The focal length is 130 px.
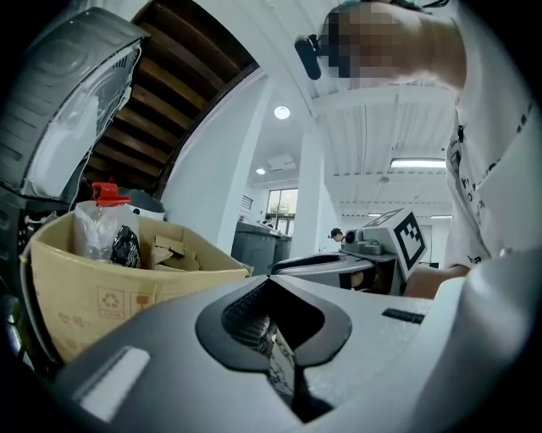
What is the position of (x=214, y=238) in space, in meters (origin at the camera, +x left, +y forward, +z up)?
(0.267, 0.567, -0.109)

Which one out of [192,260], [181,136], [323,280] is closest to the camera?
[323,280]

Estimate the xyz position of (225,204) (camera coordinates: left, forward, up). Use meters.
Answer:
(0.219, 0.590, 0.056)

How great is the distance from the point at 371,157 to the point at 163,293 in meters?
2.936

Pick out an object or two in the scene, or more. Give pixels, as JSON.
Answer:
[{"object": "box", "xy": [110, 288]}]

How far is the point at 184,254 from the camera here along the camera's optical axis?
24.42 inches

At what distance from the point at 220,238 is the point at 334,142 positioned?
2.226 meters

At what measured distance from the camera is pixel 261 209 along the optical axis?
527.9cm

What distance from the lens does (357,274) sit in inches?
4.60

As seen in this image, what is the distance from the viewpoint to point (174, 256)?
624 mm

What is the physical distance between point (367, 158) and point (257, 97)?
2.233 metres

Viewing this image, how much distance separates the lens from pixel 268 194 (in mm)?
5552

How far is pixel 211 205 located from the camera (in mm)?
660

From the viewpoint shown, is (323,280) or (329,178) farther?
(329,178)

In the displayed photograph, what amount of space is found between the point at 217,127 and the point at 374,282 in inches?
57.39

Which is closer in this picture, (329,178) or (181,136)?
(181,136)

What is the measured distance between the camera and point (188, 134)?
118.7 centimetres

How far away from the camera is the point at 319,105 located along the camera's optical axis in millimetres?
1122
